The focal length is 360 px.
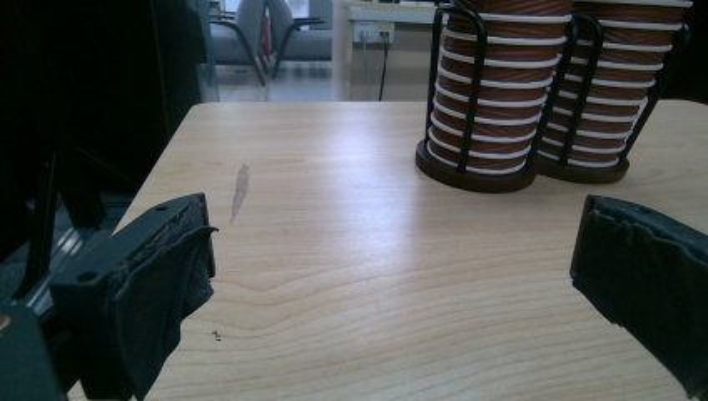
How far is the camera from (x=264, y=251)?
0.713 feet

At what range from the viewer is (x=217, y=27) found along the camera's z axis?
9.965 ft

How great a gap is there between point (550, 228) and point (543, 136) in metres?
0.113

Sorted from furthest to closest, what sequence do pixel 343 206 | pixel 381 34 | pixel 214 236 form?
pixel 381 34
pixel 343 206
pixel 214 236

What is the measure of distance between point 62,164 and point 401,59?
1.329 metres

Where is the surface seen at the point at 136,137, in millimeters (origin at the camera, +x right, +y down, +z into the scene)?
(-776, -223, 1284)

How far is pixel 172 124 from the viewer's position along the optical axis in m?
1.294

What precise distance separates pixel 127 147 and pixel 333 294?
1.394 m

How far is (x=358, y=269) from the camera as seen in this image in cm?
20.8

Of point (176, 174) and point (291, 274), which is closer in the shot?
point (291, 274)

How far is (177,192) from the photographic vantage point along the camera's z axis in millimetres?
272

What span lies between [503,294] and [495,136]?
134mm

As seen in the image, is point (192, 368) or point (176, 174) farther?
point (176, 174)

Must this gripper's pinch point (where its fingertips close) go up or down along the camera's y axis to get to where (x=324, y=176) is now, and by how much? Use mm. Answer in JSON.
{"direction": "up", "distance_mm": 23}

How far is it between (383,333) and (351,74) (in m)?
1.565

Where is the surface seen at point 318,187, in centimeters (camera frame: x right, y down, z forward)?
(-2.8, -1.0, 28.9)

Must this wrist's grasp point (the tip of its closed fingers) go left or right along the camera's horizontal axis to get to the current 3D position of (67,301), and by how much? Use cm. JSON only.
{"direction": "left", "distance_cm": 5.4}

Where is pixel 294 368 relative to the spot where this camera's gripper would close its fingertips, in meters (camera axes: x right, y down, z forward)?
(-0.035, 0.069, 0.040)

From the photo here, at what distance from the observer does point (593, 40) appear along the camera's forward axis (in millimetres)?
275

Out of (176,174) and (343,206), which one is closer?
(343,206)

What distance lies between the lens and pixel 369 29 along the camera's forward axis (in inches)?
59.66

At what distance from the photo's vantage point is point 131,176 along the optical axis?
4.444 ft

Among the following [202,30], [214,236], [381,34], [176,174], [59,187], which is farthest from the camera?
[381,34]

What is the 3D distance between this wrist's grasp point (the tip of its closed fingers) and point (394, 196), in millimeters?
174

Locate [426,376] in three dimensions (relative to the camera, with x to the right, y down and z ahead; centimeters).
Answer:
(3.0, 7.4, 15.1)

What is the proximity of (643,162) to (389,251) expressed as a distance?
0.317 meters

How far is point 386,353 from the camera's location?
16.0 cm
